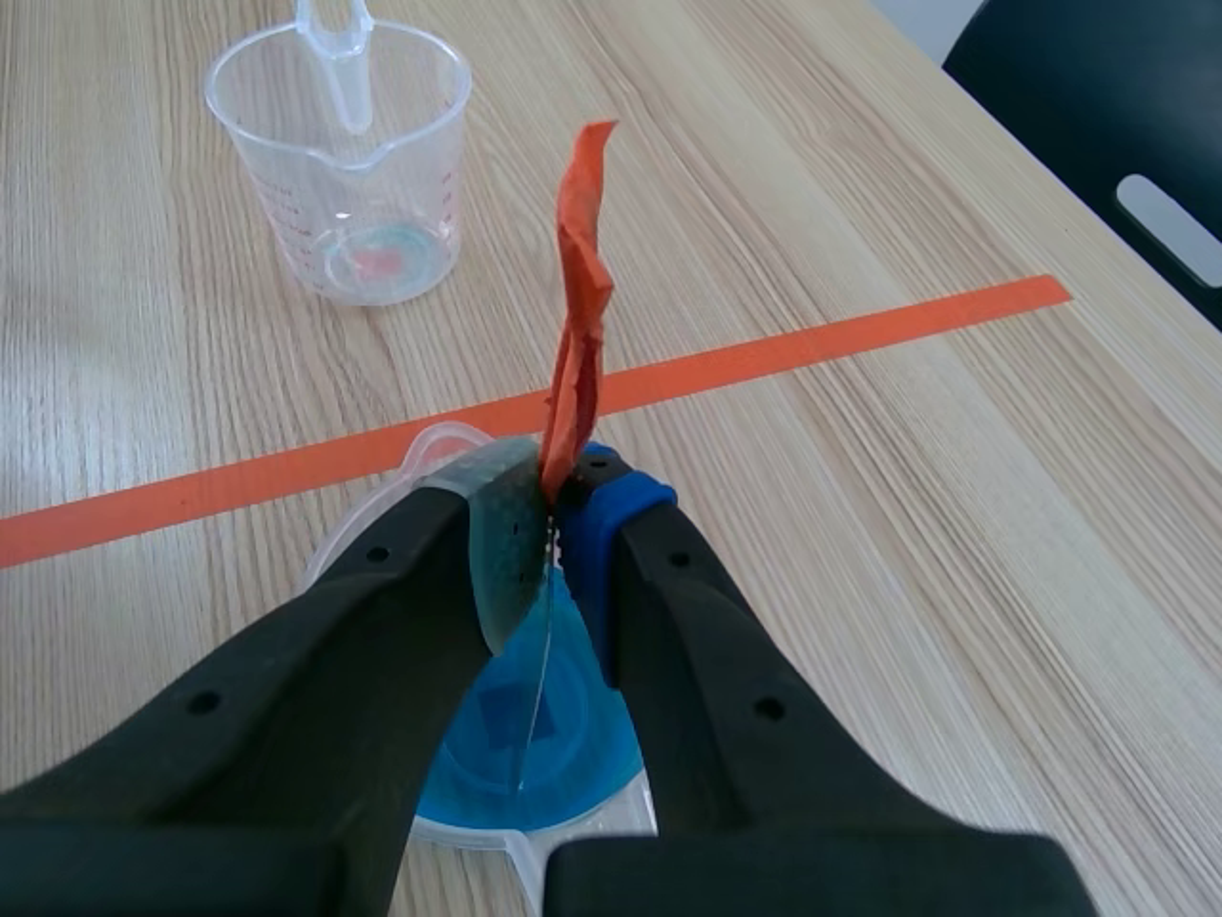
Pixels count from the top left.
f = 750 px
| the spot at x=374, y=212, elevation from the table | 5 centimeters |
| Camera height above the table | 25 centimeters |
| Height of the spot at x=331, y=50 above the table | 8 centimeters |
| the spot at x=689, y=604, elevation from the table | 18 centimeters |
